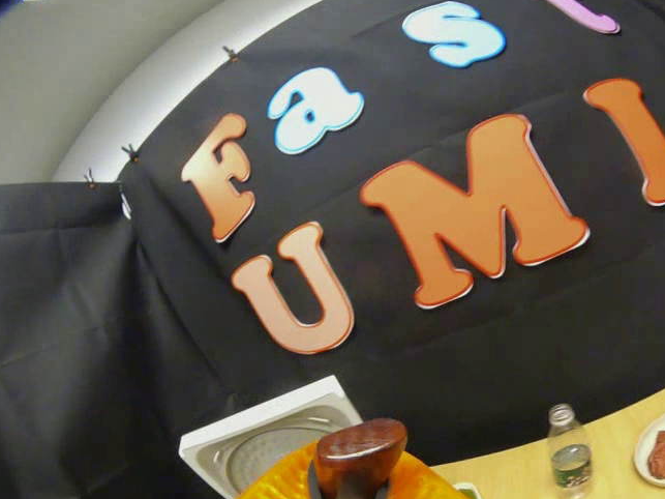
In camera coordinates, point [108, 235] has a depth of 39.2 inches.
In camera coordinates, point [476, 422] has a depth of 21.5 inches.
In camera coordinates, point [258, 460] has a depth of 15.2 inches.
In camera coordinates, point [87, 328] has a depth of 28.6 inches.
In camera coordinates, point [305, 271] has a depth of 28.7 inches.
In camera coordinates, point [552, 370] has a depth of 18.7 inches.
